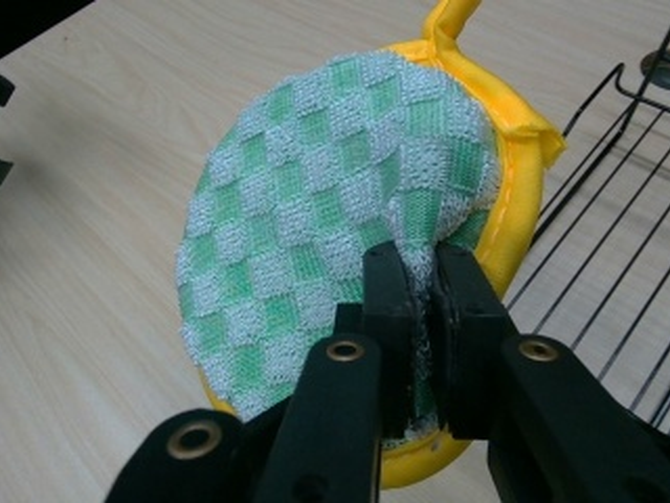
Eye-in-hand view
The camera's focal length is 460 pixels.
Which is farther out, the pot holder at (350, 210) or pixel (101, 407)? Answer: pixel (101, 407)
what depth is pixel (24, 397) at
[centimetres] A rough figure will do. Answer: 30 centimetres
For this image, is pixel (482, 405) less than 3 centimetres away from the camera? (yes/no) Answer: no
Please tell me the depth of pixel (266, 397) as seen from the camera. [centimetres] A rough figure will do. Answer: 12 centimetres
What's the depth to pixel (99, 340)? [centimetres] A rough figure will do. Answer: 31 centimetres
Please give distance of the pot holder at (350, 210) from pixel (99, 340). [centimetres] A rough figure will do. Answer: 26 centimetres
